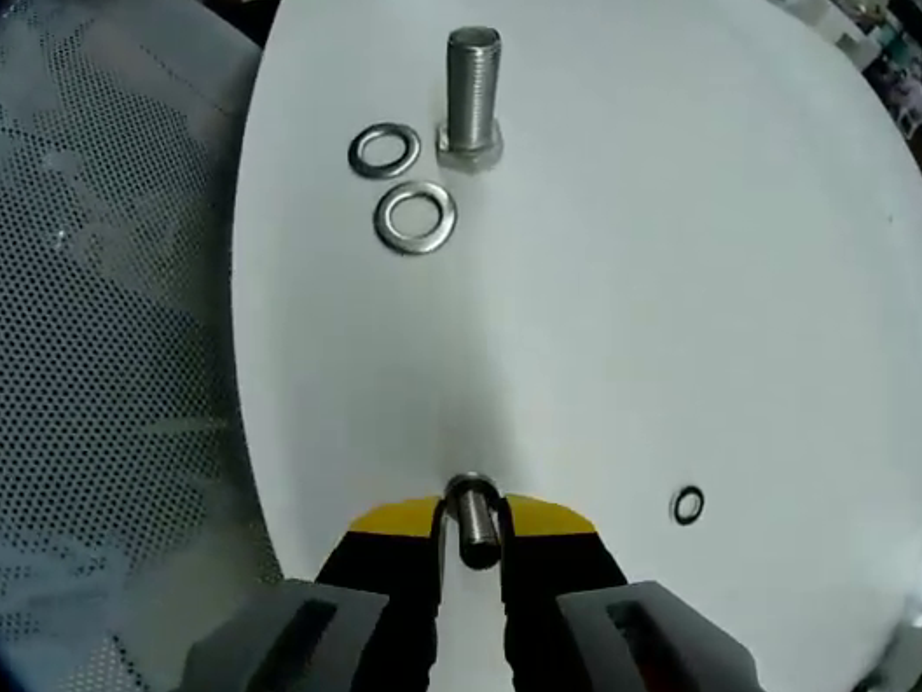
Using depth, how far is the small metal cylinder at (472,46) from the washer at (402,243) in millimeters? Answer in a sentence.
Answer: The distance separating the small metal cylinder at (472,46) and the washer at (402,243) is roughly 87 millimeters.
the small metal cylinder at (472,46) vs the washer at (402,243), which is further away
Answer in a sentence.
Answer: Of the small metal cylinder at (472,46) and the washer at (402,243), the camera is farther from the washer.
For a two-finger grasp, how wide is the washer at (402,243) in millimeters? Answer in a sentence.
Answer: Width-wise, the washer at (402,243) comes in at 37 millimeters.
